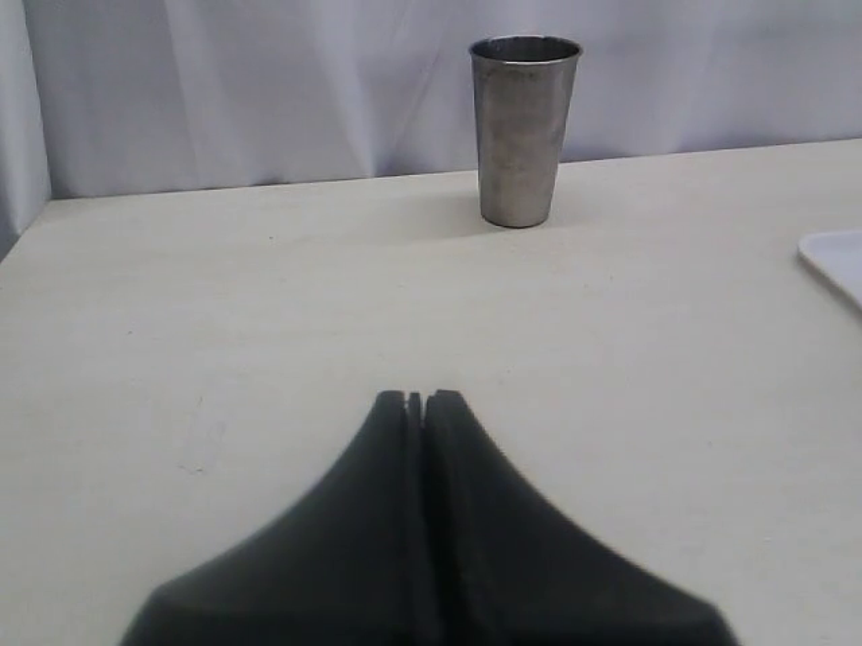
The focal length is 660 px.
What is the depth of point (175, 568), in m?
0.304
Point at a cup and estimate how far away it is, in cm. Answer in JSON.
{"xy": [521, 73], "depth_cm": 48.7}
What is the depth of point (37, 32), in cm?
56.5
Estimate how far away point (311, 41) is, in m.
0.599
